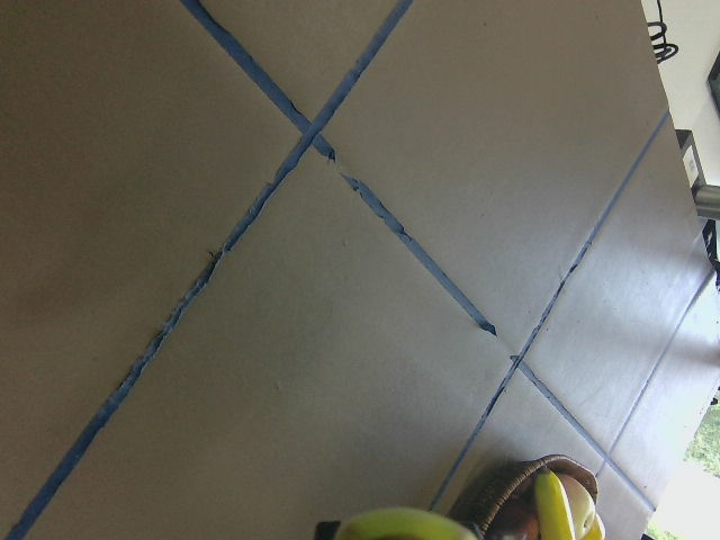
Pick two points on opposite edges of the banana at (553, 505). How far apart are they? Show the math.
Actual size: about 3.8 cm
Endpoints: (537, 508), (568, 503)
Size in pixels = sqrt((568 - 537)^2 + (508 - 503)^2) = 31 px
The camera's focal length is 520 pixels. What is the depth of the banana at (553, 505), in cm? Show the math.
Depth = focal length * actual size / size in pixels = 520 * 3.8 / 31 = 63.7 cm
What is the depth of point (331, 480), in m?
0.481
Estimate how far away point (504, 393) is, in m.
0.626
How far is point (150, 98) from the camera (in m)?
0.302
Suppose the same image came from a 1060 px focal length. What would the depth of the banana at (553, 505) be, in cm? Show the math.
Depth = focal length * actual size / size in pixels = 1060 * 3.8 / 31 = 129.9 cm
